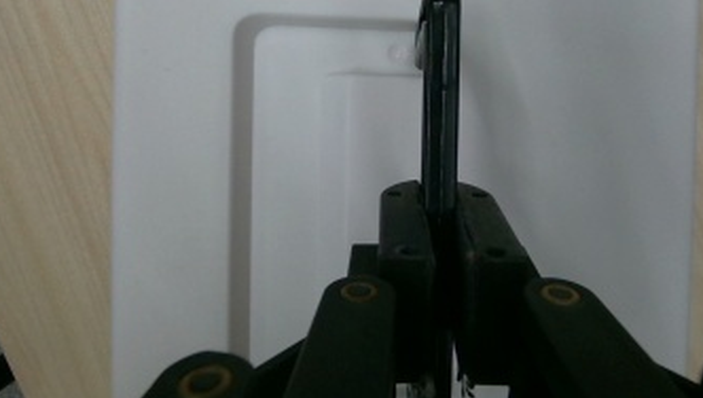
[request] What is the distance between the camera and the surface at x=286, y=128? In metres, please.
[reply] About 0.175 m.
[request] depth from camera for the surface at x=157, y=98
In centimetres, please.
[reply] About 17.7 cm.
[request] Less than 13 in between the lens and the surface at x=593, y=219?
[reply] Yes.
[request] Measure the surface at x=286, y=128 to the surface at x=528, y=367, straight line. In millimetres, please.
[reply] About 129 mm.
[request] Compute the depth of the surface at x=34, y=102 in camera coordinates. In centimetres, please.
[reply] About 18.1 cm.
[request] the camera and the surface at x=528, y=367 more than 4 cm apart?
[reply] Yes.
